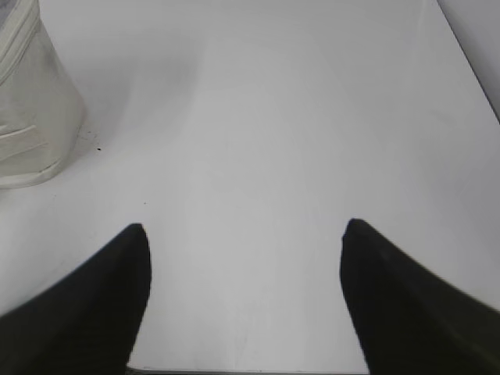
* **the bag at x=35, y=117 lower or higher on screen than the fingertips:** higher
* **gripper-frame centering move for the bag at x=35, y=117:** 18.0 cm to the left; 2.2 cm down
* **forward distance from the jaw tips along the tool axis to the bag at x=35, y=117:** 23.2 cm
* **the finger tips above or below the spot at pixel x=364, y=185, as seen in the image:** below
